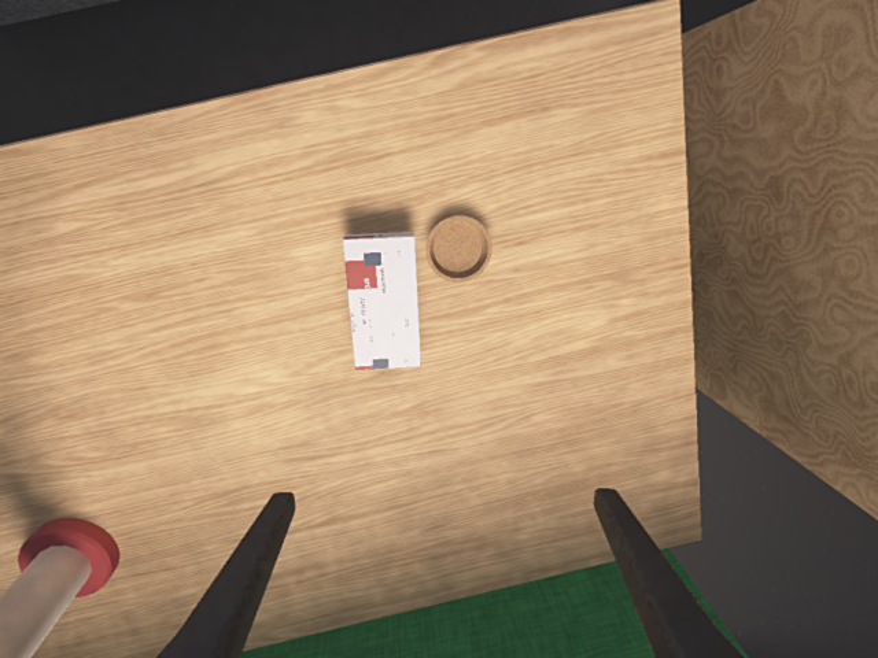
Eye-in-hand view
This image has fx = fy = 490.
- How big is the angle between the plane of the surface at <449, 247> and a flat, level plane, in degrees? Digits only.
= 0
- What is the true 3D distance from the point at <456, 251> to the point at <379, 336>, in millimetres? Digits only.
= 107
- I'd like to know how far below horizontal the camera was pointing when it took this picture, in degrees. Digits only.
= 71
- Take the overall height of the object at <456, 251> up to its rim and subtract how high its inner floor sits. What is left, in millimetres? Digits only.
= 9
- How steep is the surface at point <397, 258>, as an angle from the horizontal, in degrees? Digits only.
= 0
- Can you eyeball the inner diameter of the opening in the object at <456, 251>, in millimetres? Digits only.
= 54
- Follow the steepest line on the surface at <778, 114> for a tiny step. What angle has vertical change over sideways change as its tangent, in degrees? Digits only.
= 90
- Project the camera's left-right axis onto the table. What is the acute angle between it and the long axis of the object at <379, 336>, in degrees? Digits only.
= 88
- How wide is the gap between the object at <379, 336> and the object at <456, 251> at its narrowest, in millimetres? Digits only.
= 10
